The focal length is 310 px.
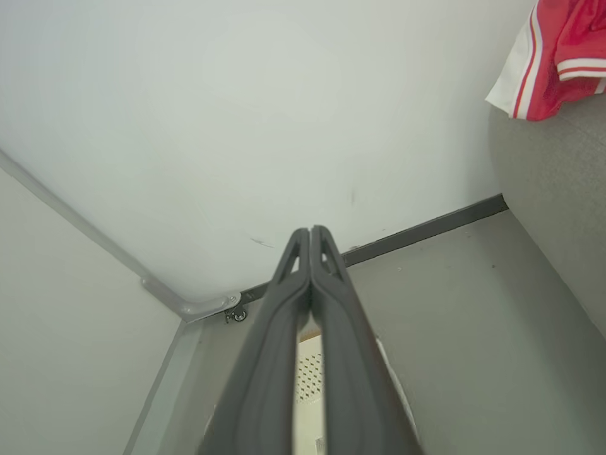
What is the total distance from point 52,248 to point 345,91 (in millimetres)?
685

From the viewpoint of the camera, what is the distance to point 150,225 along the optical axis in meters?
0.735

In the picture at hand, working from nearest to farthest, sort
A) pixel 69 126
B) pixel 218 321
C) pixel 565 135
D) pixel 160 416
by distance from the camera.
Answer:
pixel 565 135 → pixel 69 126 → pixel 160 416 → pixel 218 321

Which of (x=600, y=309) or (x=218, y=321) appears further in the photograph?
(x=218, y=321)

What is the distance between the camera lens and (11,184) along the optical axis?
2.033 feet

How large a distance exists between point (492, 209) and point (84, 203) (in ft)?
2.950

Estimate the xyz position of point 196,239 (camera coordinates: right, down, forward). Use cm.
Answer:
(-26.2, 2.8, 75.6)

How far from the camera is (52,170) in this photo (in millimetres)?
655

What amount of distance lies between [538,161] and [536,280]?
270 mm

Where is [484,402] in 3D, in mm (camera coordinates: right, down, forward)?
(257, 248, 441)

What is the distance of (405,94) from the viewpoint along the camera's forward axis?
0.509m

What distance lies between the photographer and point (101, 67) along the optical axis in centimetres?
51.2

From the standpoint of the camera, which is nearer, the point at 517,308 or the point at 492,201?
the point at 517,308

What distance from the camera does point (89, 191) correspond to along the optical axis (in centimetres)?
68.4

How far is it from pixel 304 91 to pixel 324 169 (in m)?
0.153

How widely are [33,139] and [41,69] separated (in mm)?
162

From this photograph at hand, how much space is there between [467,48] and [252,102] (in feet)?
1.129

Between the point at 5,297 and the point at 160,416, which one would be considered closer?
the point at 5,297

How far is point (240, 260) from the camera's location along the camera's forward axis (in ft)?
2.602

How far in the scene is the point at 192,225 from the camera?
0.727 metres

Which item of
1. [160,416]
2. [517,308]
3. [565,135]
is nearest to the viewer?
[565,135]

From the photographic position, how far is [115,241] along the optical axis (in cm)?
77.7

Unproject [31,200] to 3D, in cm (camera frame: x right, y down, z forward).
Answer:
(-58.9, -5.8, 64.2)
